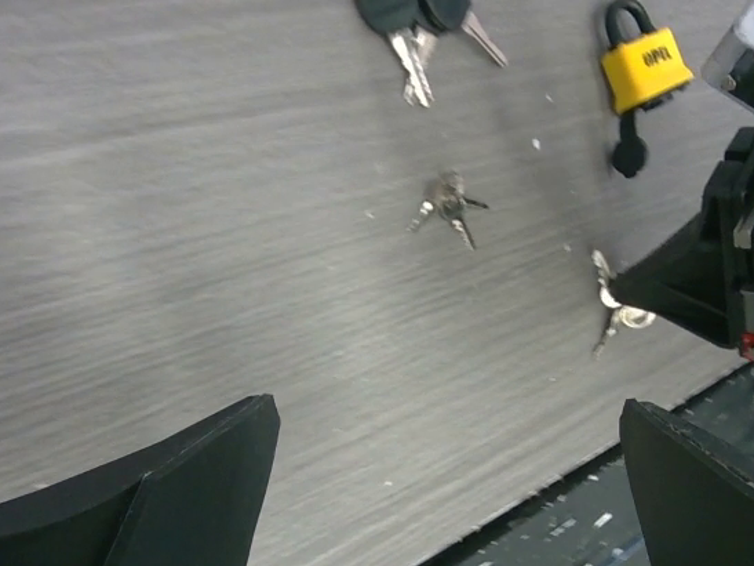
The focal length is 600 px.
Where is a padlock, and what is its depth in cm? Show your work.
Position in the image: (645, 69)
Edge pixels: (602, 67), (671, 33)
Size in pixels = √((671 - 602)² + (67 - 33)²) = 77 px
Physical size ≈ 4.6 cm
Distance = focal length × physical size / size in pixels = 600 × 4.6 / 77 = 35.8 cm
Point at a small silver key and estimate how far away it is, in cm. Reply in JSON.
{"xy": [403, 40], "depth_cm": 28.5}
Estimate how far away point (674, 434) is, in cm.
11.2
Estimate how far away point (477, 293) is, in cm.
32.1
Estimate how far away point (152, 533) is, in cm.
8.7
